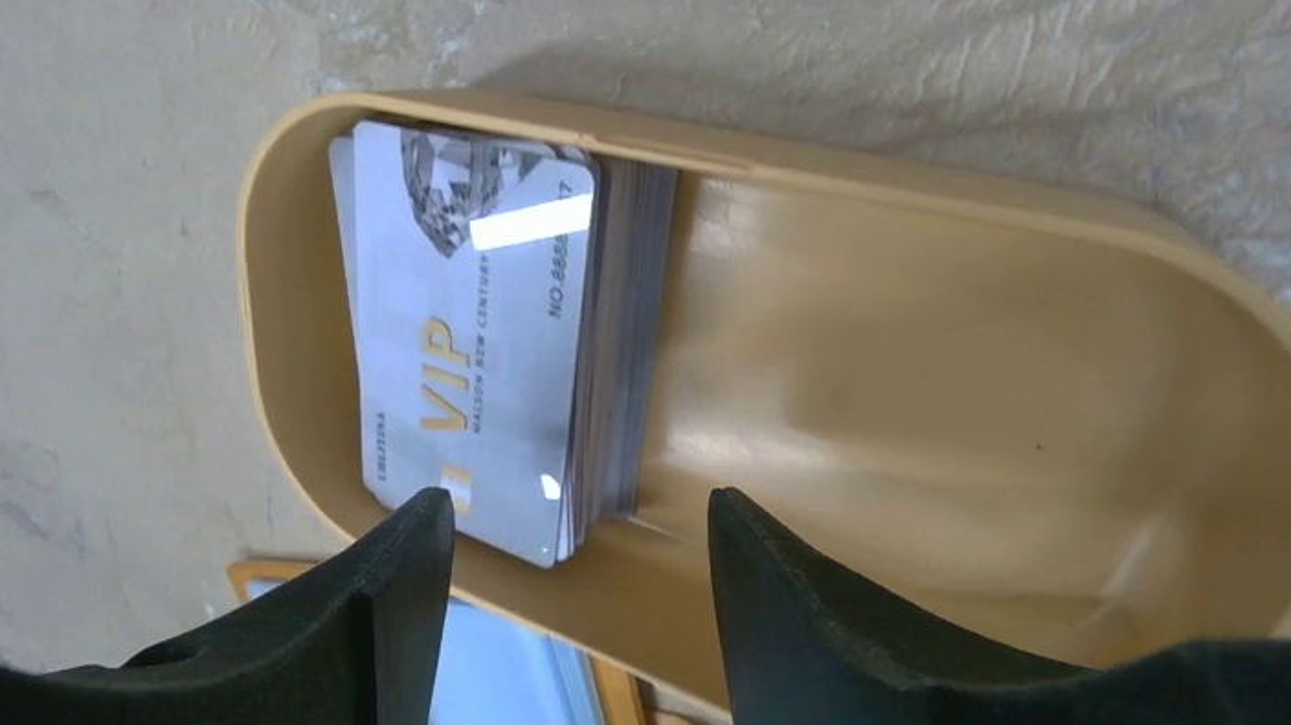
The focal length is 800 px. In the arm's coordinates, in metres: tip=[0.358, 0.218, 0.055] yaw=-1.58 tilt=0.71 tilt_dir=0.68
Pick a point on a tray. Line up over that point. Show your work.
Tray: pixel (970, 375)
Going straight down, the gripper lands at: (669, 429)
Gap right in the image: about 0.061 m
Gap up in the image: about 0.023 m
Image right, in the arm's axes = (cos(yaw), sin(yaw)) = (cos(-1.58), sin(-1.58)) = (-0.009, -1.000)
Image up, in the arm's axes = (-sin(yaw), cos(yaw)) = (1.000, -0.009)
Move = gap right * image right + gap up * image up = 0.061 * (-0.009, -1.000) + 0.023 * (1.000, -0.009) = (0.022, -0.061) m
Target = tip + move = (0.358, 0.218) + (0.022, -0.061) = (0.380, 0.157) m
Length of the move = sqrt(0.022^2 + (-0.061)^2) = 0.065 m
Lined up to begin with (within 0.02 m)? 0.065 >= 0.02, so no
